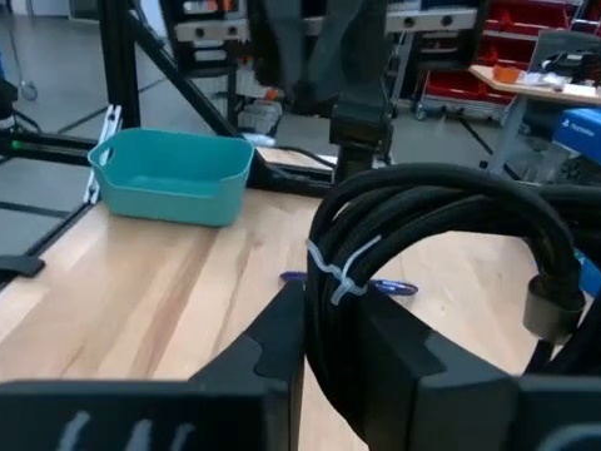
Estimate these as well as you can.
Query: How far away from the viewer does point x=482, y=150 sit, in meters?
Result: Around 3.24m.
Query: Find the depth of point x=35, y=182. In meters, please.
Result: 2.12m or so.
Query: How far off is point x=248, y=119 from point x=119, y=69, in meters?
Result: Somewhere around 2.13m.
